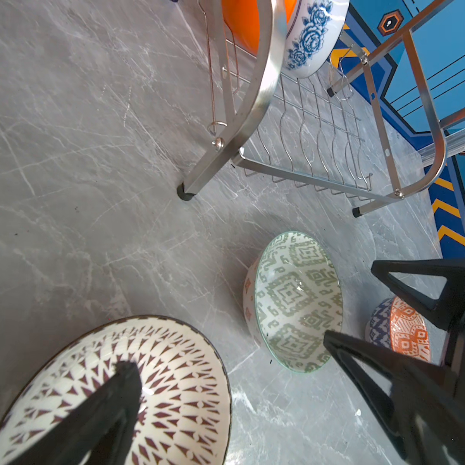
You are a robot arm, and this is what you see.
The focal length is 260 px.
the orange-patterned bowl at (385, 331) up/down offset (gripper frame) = Down: 17 cm.
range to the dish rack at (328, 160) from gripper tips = 40 cm.
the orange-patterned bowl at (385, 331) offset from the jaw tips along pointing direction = 18 cm.
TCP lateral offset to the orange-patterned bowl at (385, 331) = Right: 15 cm.
